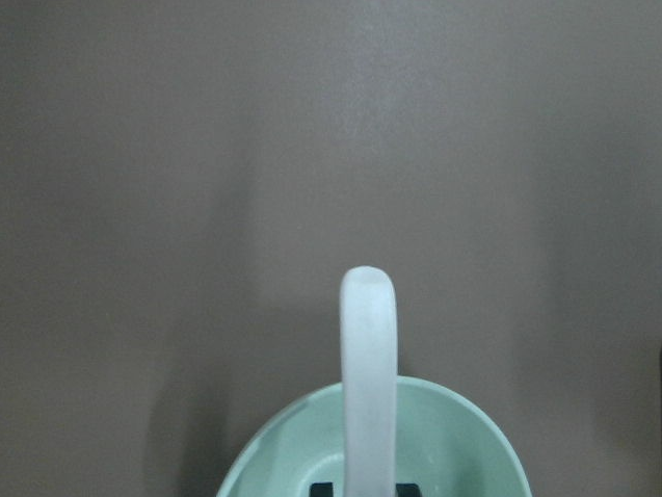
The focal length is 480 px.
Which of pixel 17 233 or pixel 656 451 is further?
pixel 656 451

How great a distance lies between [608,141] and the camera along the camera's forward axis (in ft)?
1.01

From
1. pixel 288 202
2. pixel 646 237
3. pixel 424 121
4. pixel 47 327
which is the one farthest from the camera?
pixel 646 237

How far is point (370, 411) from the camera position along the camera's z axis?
109mm

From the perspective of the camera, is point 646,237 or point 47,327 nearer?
point 47,327

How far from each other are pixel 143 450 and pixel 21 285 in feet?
0.29

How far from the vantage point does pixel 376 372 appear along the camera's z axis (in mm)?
109

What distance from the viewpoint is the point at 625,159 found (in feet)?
1.01

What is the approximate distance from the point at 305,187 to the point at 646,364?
23.7 centimetres

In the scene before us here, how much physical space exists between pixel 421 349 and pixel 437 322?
17 mm

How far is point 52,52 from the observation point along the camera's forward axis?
0.22 m

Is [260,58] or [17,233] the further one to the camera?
[260,58]

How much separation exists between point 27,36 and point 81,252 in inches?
3.98

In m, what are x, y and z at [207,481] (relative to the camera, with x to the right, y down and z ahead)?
(-0.056, 0.105, 0.217)

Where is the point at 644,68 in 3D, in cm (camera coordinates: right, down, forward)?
(21.0, -12.1, 32.2)

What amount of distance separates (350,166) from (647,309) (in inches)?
8.28

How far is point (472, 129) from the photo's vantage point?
27.8cm

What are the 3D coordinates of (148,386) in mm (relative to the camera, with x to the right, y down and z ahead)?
(-81, 61, 215)

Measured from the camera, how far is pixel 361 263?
0.25 meters

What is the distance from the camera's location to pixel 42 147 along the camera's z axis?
214mm

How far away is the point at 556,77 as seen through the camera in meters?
0.30

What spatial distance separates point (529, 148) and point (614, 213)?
72 millimetres

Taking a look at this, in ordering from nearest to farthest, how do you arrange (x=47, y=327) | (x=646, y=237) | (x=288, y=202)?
(x=47, y=327)
(x=288, y=202)
(x=646, y=237)
